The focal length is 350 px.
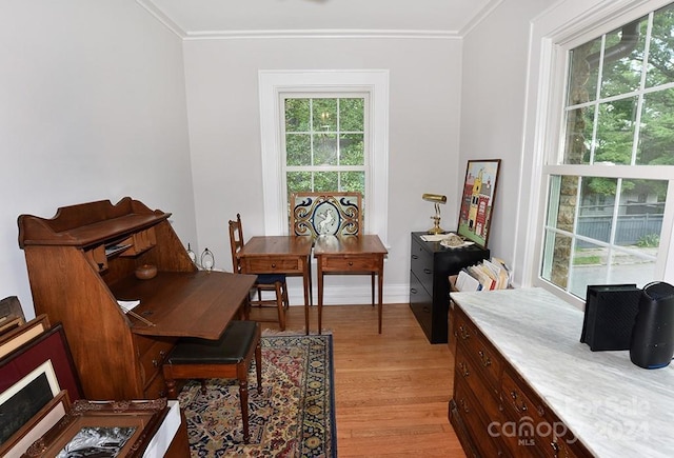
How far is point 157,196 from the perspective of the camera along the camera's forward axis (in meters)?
2.54

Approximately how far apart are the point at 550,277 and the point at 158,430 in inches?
81.0

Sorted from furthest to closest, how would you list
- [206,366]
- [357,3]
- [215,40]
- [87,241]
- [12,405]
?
[215,40] > [357,3] > [206,366] > [87,241] > [12,405]

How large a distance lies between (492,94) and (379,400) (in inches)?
88.8

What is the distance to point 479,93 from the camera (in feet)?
9.06

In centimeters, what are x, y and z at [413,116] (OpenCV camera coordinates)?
(70, -104, 319)

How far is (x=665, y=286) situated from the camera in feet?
3.76

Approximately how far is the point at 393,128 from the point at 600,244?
200 centimetres

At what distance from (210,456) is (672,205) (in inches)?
89.6

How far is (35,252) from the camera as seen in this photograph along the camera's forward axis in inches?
53.2

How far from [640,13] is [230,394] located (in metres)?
2.81

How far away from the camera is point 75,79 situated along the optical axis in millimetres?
1729

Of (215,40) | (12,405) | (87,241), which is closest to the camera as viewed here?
(12,405)

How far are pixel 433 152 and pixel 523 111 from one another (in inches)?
45.9

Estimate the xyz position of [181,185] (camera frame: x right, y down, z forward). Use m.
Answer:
(-1.33, -0.37, 2.96)

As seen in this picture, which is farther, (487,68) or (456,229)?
(456,229)

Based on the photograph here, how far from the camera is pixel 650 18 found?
4.50 feet

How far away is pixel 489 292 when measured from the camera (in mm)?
1848

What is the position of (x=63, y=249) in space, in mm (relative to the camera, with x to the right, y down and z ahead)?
(-1054, 77, 1335)

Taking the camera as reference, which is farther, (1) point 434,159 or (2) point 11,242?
(1) point 434,159

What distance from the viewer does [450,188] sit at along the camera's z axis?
10.9 feet

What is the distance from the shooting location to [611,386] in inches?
42.1

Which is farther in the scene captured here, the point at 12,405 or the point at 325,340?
the point at 325,340
